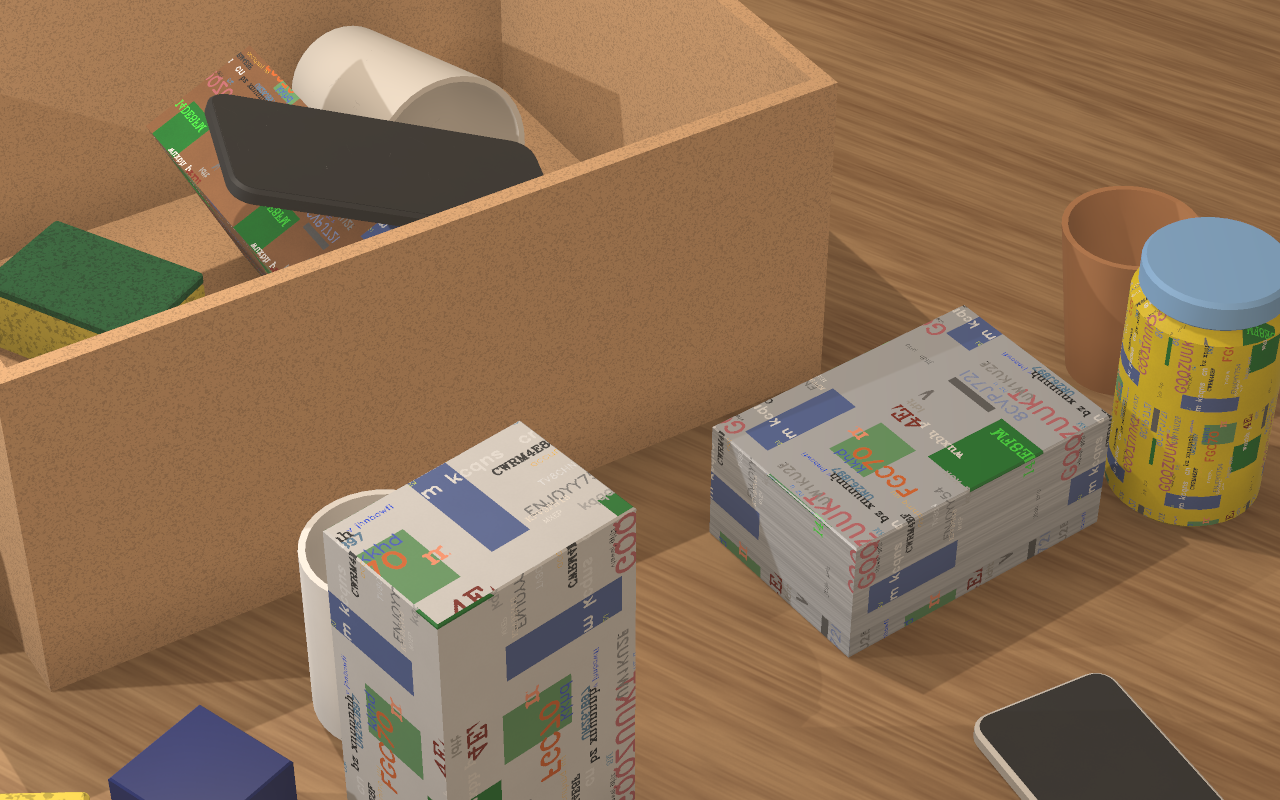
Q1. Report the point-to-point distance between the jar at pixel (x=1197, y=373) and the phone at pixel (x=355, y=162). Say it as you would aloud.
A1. Thirty-eight centimetres.

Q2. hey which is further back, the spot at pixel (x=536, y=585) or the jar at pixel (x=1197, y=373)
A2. The jar at pixel (x=1197, y=373).

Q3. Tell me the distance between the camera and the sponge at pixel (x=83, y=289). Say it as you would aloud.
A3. One hundred thirty-five centimetres.

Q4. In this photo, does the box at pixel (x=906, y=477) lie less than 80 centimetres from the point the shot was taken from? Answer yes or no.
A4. No.

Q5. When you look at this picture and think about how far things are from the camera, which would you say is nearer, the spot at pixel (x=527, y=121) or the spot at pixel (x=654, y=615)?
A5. The spot at pixel (x=654, y=615).

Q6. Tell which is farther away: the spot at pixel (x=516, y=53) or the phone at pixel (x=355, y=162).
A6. The spot at pixel (x=516, y=53).

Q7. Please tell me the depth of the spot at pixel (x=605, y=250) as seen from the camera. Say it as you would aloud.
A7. One hundred twenty-four centimetres.

